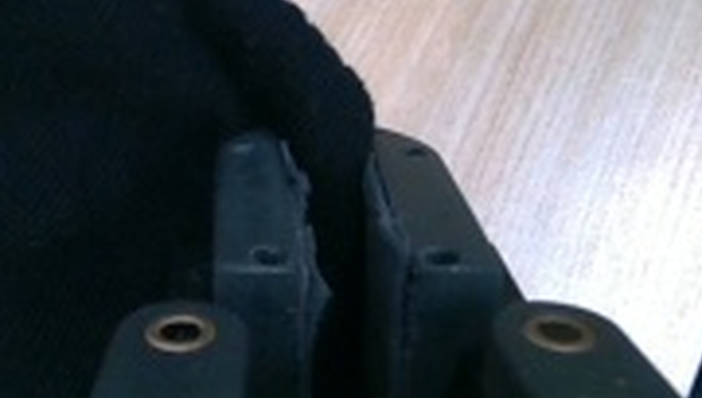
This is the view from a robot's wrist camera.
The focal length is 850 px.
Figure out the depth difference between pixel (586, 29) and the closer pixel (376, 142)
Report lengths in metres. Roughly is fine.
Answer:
roughly 0.07 meters
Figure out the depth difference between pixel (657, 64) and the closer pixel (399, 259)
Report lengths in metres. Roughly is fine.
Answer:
roughly 0.09 meters
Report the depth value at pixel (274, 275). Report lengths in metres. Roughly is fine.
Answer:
roughly 0.07 meters
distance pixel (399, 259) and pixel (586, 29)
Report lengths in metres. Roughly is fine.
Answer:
roughly 0.10 meters
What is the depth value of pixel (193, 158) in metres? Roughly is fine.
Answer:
roughly 0.09 meters
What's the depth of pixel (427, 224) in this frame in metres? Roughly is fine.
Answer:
roughly 0.08 meters
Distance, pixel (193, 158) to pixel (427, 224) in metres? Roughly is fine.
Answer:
roughly 0.03 meters
